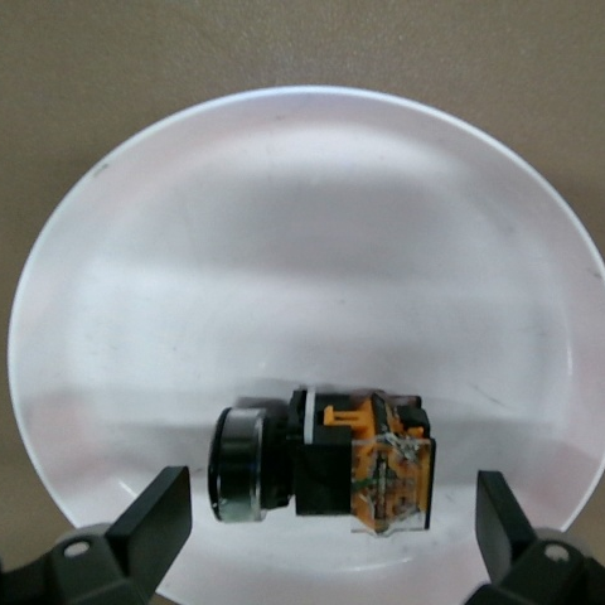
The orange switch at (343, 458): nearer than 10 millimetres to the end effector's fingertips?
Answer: No.
